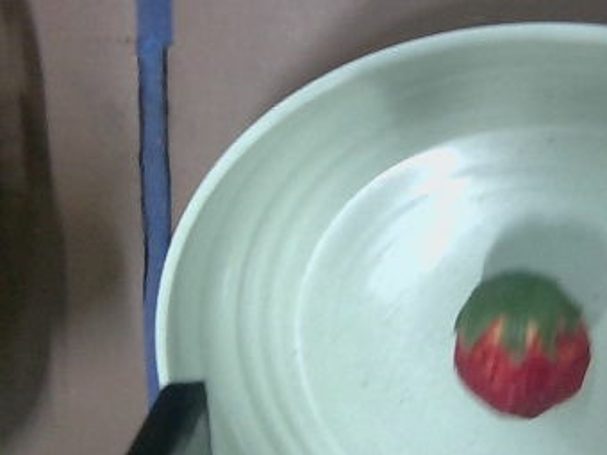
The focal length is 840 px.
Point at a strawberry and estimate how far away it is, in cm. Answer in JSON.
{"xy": [520, 329], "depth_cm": 19.3}
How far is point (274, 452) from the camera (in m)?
0.240
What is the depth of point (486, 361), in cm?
19.5
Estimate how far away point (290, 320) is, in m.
0.223
